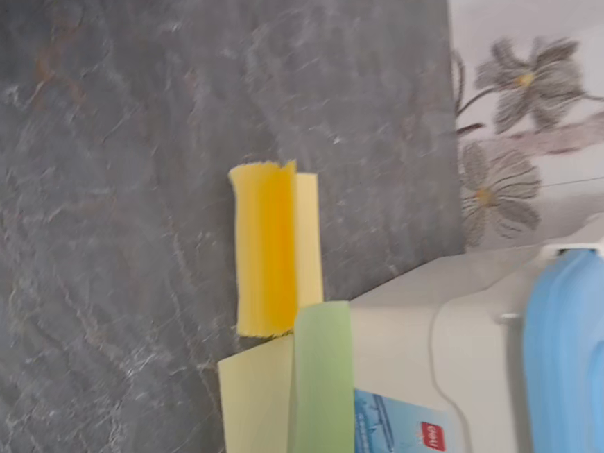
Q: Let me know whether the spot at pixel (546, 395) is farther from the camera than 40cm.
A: Nope
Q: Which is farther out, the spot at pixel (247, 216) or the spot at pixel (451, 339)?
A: The spot at pixel (247, 216)
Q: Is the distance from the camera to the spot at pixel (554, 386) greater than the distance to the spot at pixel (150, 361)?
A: Nope
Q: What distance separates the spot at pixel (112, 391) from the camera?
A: 25.8cm
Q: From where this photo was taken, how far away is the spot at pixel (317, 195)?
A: 40.6cm
